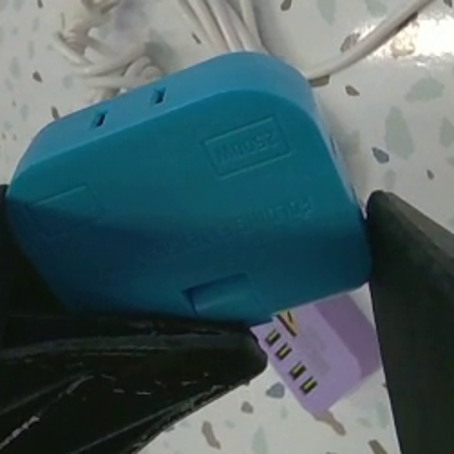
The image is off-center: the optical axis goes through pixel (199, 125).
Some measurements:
What is the 3D position of the purple power strip relative to the camera, given as x, y, z in centimeters with axes x forward, y left, z up?
(37.3, -6.3, -11.5)
Camera-frame coordinates of the blue plug adapter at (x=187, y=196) (x forward, y left, z up), in centimeters?
(13.4, 0.2, -1.3)
